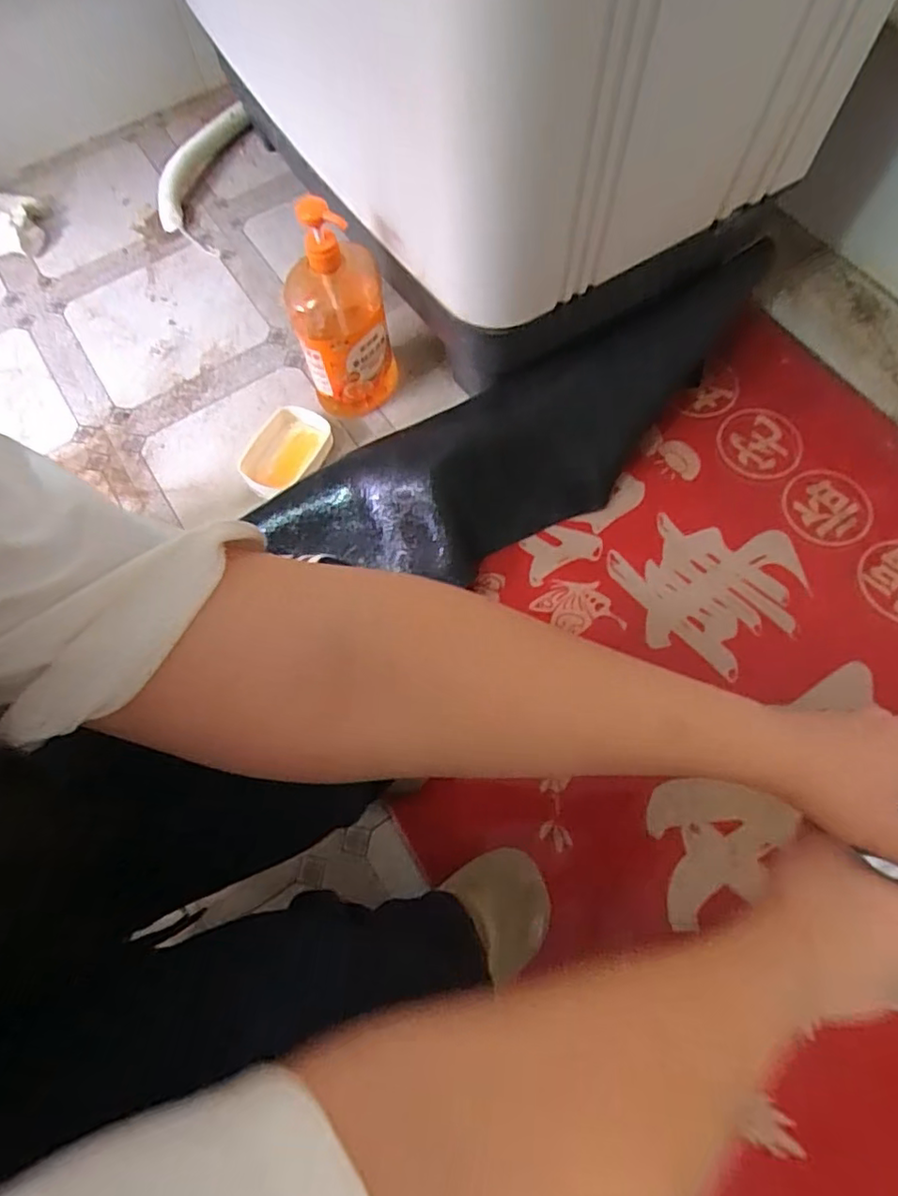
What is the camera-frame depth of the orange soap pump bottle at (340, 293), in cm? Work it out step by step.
Opposite edges: (313, 195), (356, 417)
Actual size parallel to the image plane ≈ 27.3 cm
Size in pixels = sqrt((356 - 313)^2 + (417 - 195)^2) = 226 px
Focal length ≈ 620 px
Depth = focal length * actual size / size in pixels = 620 * 27.3 / 226 = 74.9 cm
